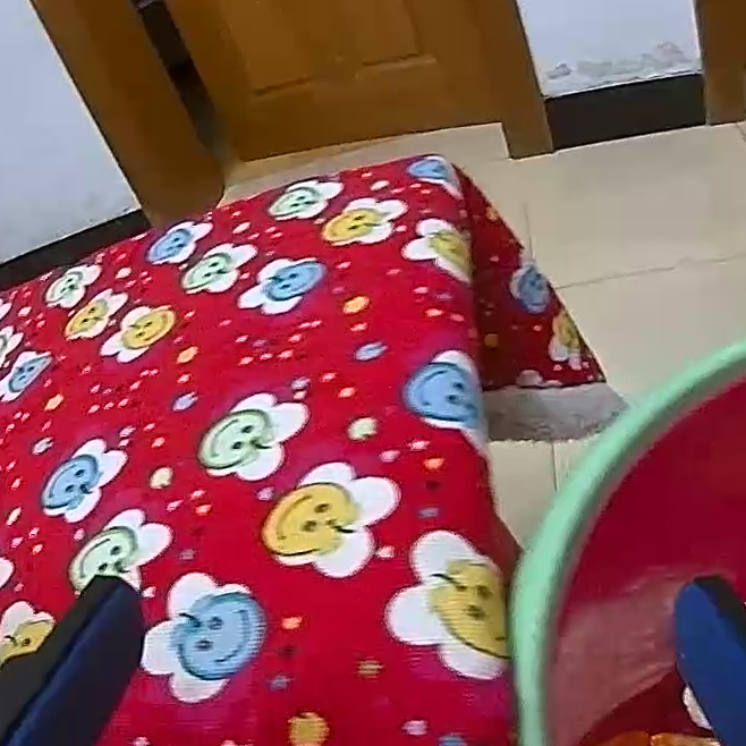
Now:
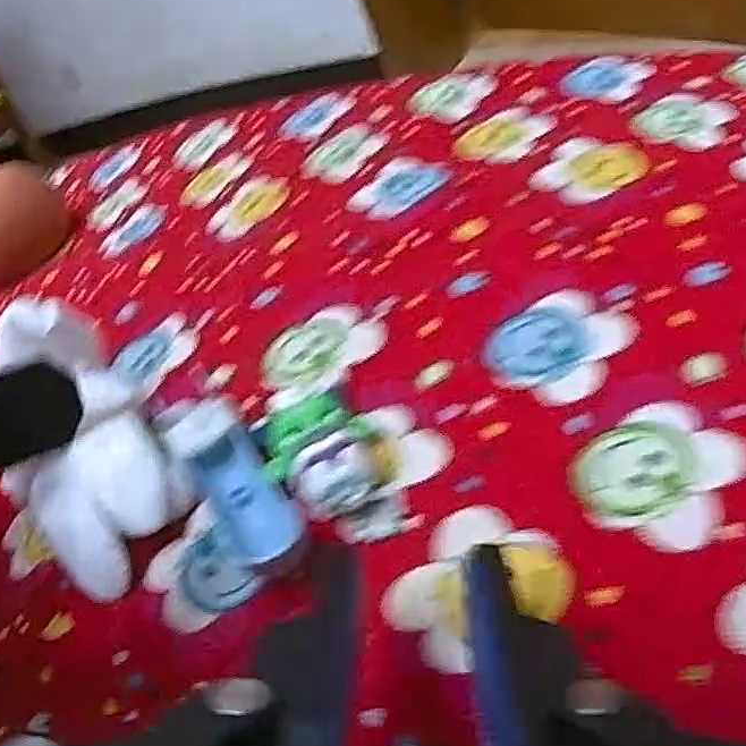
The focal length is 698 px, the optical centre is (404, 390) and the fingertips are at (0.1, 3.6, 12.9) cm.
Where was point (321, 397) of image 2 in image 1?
out of view
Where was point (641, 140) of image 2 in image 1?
[182, 294]
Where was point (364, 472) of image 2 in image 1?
out of view
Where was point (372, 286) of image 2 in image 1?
out of view
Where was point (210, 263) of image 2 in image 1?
out of view
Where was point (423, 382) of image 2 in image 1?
[6, 523]
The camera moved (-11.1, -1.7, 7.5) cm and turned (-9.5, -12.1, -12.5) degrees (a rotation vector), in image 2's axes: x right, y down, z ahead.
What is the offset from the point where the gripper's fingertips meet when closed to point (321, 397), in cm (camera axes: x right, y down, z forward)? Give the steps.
Match in image 1: out of view, so can't triangulate
Depth by eye ≈ 17.8 cm
Right of the camera = (x − centre x) × depth / focal length = (321 − 404) × 17.8 / 698 = -2.1 cm
Down from the camera = (y − centre y) × depth / focal length = (397 − 390) × 17.8 / 698 = 0.2 cm
Offset = (right, down, depth) − fingertips = (-2.1, 0.2, 17.8) − (0.1, 3.6, 12.9) = (-2.2, -3.4, 4.9) cm
Is that point where the fingertips would close? no
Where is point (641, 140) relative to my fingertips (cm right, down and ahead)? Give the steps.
Match in image 1: (182, 294)
Lens distortion: too large to triangulate
Depth by eye ≈ 24.1 cm
Right of the camera ≈ 8.9 cm
Down from the camera ≈ -9.5 cm
Offset = (right, down, depth) − fingertips = (8.9, -9.5, 24.1) − (0.1, 3.6, 12.9) = (8.8, -13.1, 11.2) cm
Is that point where the fingertips would close? no
